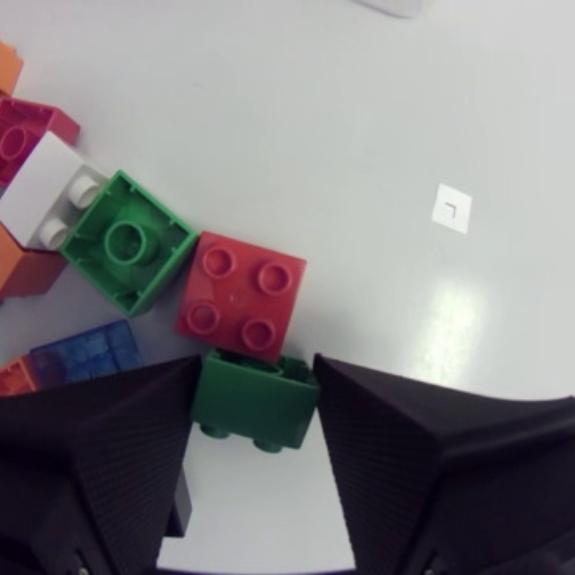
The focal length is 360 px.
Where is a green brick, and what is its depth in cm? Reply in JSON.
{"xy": [253, 400], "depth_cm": 11.3}
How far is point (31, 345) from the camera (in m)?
0.12
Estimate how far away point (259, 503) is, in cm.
12.1
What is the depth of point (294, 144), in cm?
12.2
